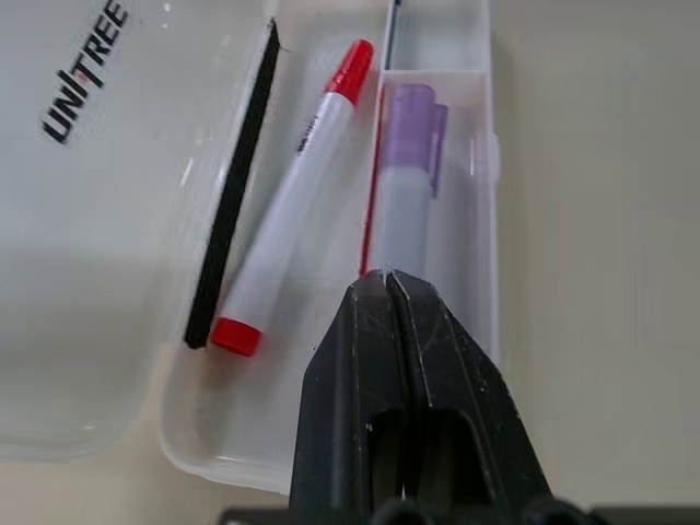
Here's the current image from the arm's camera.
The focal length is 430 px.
If you measured straight from the point at <526, 252> to the point at <372, 213> with a ruler, what would you get? Give it in mm.

Roughly 51 millimetres

Is the point at <188, 500> less than 300 millimetres from the camera? True or false?

True

Give a pixel on a black strip, and its distance along the optical axis in mm. Answer "absent" if you can't see it.

<231, 197>, 144 millimetres

Do you think the point at <451, 124> or the purple marker is closer to the camera? Answer "absent" if you can't see it.

The purple marker

red marker visible? True or false?

True

